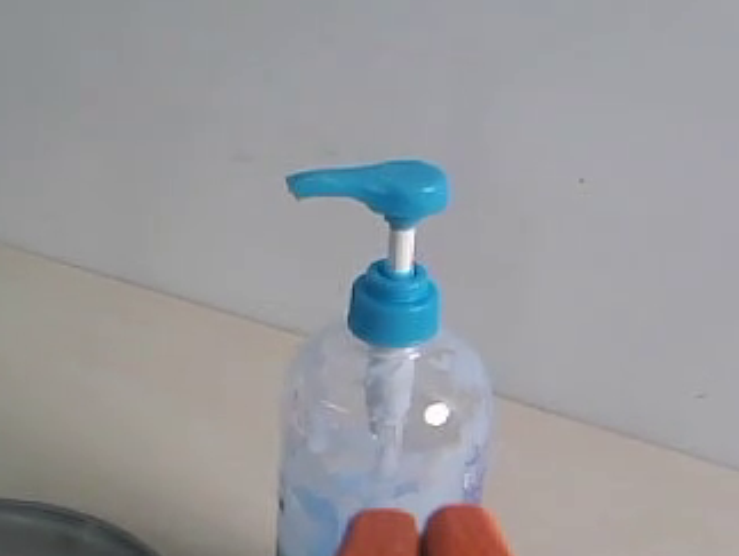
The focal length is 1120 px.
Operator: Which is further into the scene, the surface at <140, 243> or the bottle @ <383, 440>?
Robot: The surface at <140, 243>, it's more distant.
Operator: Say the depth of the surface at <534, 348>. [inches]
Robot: That's 29.2 inches.
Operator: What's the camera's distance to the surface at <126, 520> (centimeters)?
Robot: I'd say 64.1 centimeters.
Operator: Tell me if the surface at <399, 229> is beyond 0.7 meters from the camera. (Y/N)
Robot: N
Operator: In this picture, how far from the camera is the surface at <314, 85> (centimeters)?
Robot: Depth: 73.3 centimeters.
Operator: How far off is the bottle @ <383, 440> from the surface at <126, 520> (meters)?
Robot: Somewhere around 0.262 meters.
